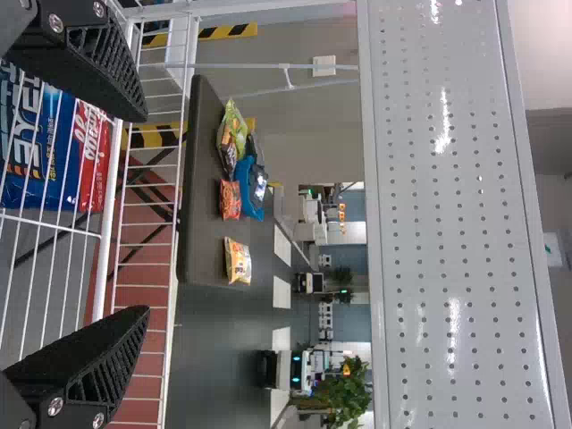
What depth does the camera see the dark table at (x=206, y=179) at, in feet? around 4.3 feet
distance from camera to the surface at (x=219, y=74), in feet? around 6.3 feet
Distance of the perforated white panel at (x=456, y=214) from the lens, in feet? around 1.3 feet
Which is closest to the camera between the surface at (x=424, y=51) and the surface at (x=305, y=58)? the surface at (x=424, y=51)
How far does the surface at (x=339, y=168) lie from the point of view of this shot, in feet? around 7.2 feet
